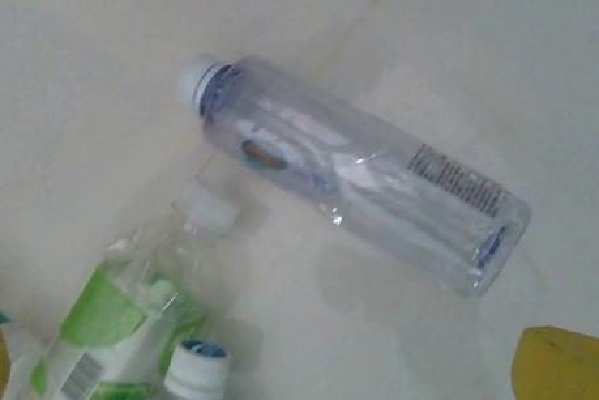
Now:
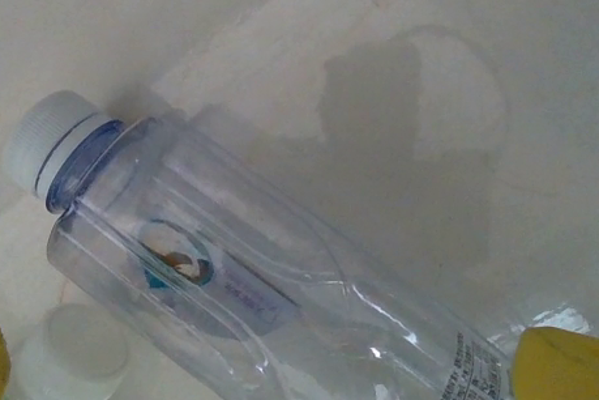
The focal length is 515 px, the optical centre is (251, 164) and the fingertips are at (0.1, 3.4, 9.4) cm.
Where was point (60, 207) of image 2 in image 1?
[205, 113]
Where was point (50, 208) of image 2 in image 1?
[201, 113]
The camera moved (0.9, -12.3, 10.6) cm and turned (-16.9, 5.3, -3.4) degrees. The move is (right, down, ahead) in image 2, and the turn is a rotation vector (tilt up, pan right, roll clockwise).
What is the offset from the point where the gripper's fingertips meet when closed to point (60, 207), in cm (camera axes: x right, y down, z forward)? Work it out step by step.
Match in image 1: (205, 113)
Lens distortion: small
With the camera's turn undone = (205, 113) rotated by (16.9, -5.3, 3.4) degrees = (159, -56)
Shift in y = -56 - 207 = -263 px
Pixels from centre = -56 - 164 = -220 px
Depth = (focal length · move down - pixels from centre · move ahead) / shift = (515 · (-12.3) - (-220) · 10.6) / (-263) = (-6334.5 - (-2332)) / (-263) = -4002.5 / (-263) = 15.2 cm
Right of the camera = (x - centre x) · depth / focal length = (60 - 251) · 15.2 / 515 = -5.6 cm
Down from the camera = (y - centre y) · depth / focal length = (207 - 164) · 15.2 / 515 = 1.3 cm
Offset = (right, down, depth) - fingertips = (-5.6, 1.3, 15.2) - (0.1, 3.4, 9.4) = (-5.7, -2.1, 5.8) cm
Between the fingers? no
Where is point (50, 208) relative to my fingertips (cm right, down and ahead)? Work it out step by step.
Match in image 1: (201, 113)
Lens distortion: small
With the camera's turn undone = (201, 113) rotated by (16.9, -5.3, 3.4) degrees = (154, -57)
Shift in y = -57 - 208 = -265 px
Pixels from centre = -57 - 164 = -221 px
Depth = (focal length · move down - pixels from centre · move ahead) / shift = (515 · (-12.3) - (-221) · 10.6) / (-265) = (-6334.5 - (-2342.6)) / (-265) = -3991.9 / (-265) = 15.1 cm
Right of the camera = (x - centre x) · depth / focal length = (50 - 251) · 15.1 / 515 = -5.9 cm
Down from the camera = (y - centre y) · depth / focal length = (208 - 164) · 15.1 / 515 = 1.3 cm
Offset = (right, down, depth) - fingertips = (-5.9, 1.3, 15.1) - (0.1, 3.4, 9.4) = (-6.0, -2.1, 5.7) cm
Between the fingers? no
